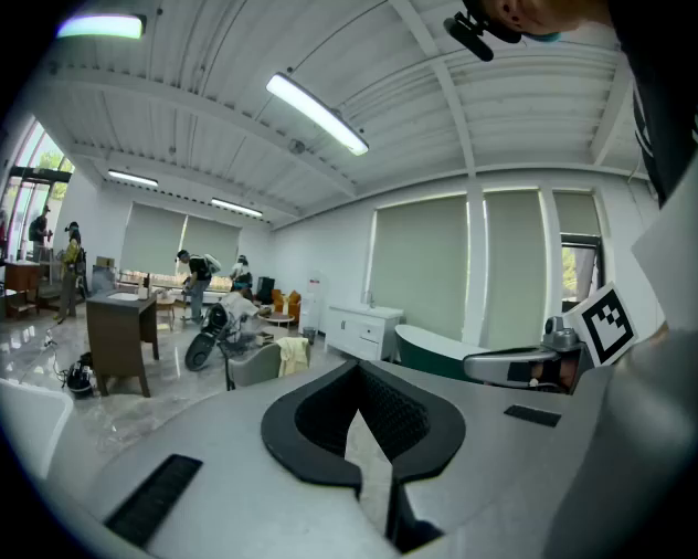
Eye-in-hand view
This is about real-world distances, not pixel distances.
Question: What's the straight distance from pixel (296,308) over to pixel (223,324)?
Answer: approx. 2.02 meters

Question: What's the straight distance from pixel (327,344) over to pixel (294,200)?
Answer: approx. 3.20 meters

Question: What's the straight distance from pixel (341,289) over to pixel (358,232)?
Answer: approx. 1.11 meters

Question: Okay, pixel (358,232) versus pixel (223,324): which one's closer to the camera?
Answer: pixel (223,324)

Question: Where along the depth axis is pixel (294,200), counting from the camera?
Answer: approx. 3.61 meters

Question: What's the distance to pixel (296,308) from the camera position?
Answer: approx. 3.62 meters

Question: Please compare pixel (341,289) and pixel (437,223) and say which is nearer to the camera.
Answer: pixel (437,223)

Question: What depth would a depth sensor at the camera report for pixel (327,344)?
Answer: approx. 2.47 meters

